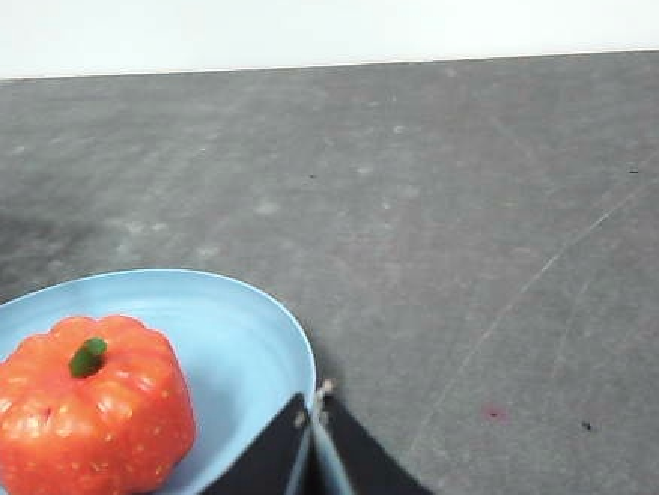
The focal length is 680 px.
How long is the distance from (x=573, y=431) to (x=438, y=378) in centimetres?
6.2

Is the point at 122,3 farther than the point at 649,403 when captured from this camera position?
Yes

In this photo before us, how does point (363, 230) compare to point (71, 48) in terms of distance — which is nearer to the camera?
point (363, 230)

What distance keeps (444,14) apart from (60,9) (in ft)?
1.42

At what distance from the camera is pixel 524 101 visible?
1.981 feet

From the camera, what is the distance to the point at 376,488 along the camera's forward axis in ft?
0.29

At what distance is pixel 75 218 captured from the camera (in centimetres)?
48.9

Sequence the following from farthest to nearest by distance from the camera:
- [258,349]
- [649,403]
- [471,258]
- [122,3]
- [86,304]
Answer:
[122,3] → [471,258] → [86,304] → [258,349] → [649,403]

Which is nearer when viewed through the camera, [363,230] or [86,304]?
[86,304]

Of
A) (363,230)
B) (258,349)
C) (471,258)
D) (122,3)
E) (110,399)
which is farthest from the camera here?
(122,3)

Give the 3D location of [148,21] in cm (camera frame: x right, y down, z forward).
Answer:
(-20.4, -25.4, 77.5)

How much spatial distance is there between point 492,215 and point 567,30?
356 millimetres

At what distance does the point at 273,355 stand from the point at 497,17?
1.699 ft

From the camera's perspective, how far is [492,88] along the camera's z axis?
64.0 cm

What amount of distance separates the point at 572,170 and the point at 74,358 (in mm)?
361

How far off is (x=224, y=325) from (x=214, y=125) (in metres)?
0.32

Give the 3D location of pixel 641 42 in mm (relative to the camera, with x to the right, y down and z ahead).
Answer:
(308, -202, 692)

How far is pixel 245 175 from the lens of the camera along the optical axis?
1.731 feet

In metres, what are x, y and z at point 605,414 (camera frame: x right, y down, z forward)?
(0.115, 0.070, 0.283)

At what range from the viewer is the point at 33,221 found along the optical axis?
49.0 centimetres

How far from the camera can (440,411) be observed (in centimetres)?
29.3

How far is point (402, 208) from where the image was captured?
456mm

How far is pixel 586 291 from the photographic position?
0.36 m
